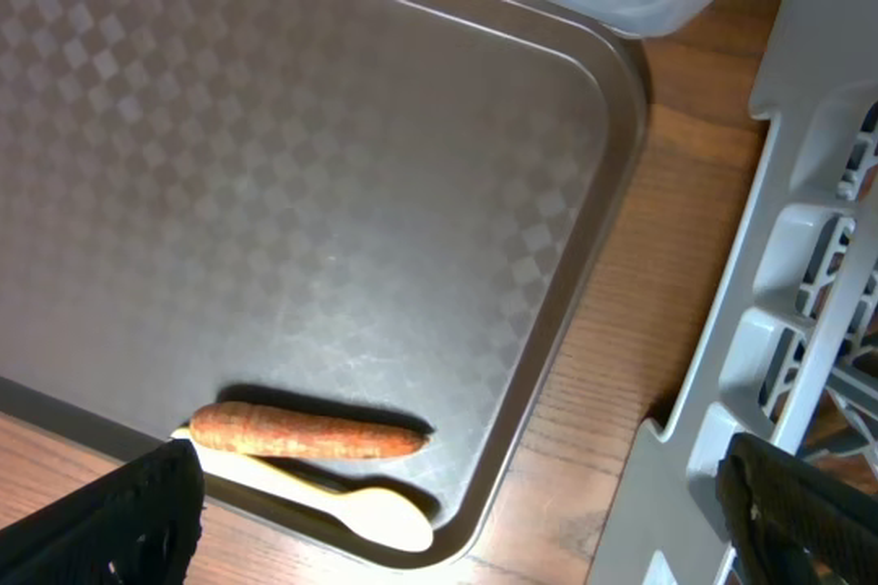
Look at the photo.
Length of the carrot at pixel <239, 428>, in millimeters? 119
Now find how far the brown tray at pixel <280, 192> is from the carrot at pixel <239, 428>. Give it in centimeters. 12.5
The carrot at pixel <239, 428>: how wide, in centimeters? 2.3
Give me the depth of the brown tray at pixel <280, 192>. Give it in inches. 10.8
